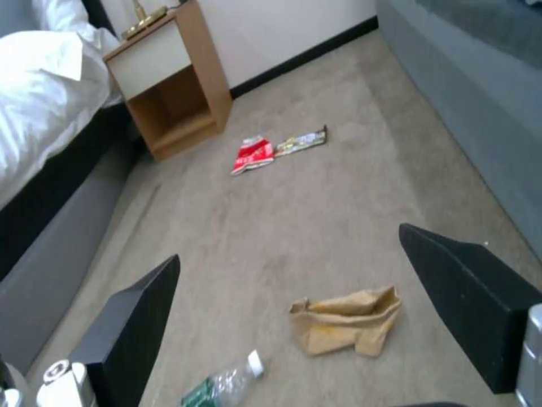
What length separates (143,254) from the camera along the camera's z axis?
0.933 m

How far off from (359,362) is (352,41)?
49.56 inches

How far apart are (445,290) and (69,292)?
113.2 cm

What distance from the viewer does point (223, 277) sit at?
0.709 m

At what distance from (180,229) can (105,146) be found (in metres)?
0.601

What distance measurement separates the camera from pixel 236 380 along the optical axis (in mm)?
480

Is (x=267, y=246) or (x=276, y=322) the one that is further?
(x=267, y=246)

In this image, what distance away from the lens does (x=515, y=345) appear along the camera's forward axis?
7.5cm

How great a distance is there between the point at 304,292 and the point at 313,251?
0.086 m

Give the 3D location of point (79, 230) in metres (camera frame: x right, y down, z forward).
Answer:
(-0.713, 0.086, 1.029)

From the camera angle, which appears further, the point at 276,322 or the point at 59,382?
the point at 276,322

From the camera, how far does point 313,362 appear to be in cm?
48.1

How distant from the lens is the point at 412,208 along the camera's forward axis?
1.973 feet

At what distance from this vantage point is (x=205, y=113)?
54.83 inches

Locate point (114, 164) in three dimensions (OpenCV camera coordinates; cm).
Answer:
(-77.6, -13.1, 137.5)

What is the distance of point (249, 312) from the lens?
606mm

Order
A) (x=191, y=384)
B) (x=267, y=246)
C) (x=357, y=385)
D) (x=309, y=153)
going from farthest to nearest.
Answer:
1. (x=309, y=153)
2. (x=267, y=246)
3. (x=191, y=384)
4. (x=357, y=385)

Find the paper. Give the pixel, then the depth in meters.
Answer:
[344, 322], 0.460 meters
